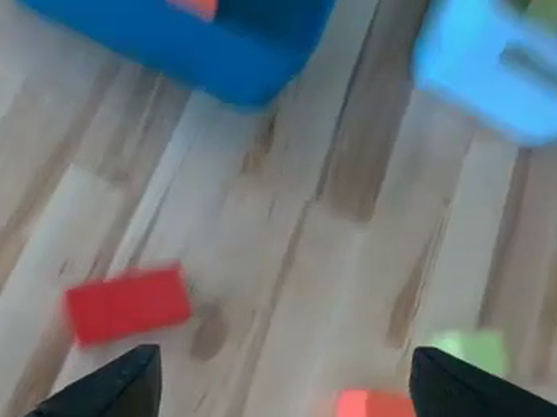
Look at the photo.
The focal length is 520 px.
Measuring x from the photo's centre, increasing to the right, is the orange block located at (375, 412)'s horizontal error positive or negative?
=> positive
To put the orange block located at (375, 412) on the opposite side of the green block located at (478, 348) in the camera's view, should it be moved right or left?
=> right
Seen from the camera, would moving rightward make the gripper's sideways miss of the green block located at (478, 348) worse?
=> no
